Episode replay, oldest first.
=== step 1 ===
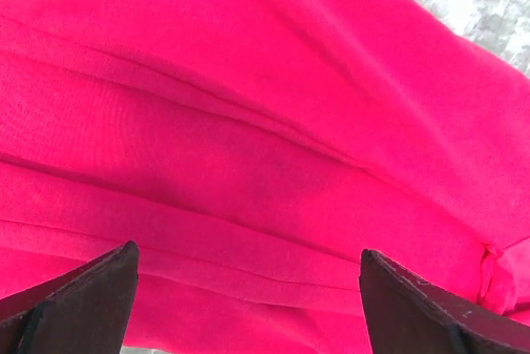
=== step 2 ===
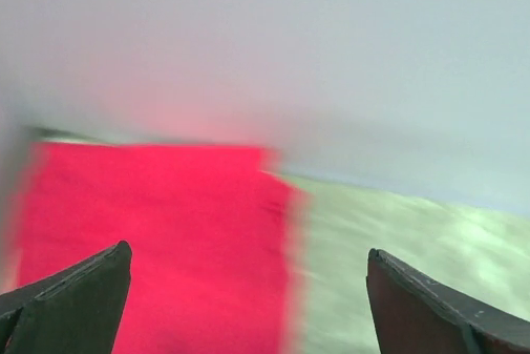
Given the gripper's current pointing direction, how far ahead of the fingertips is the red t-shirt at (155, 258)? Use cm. 12.6 centimetres
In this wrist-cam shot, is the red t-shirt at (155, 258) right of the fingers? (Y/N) N
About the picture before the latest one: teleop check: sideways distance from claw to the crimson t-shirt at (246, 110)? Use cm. 0.3 centimetres left
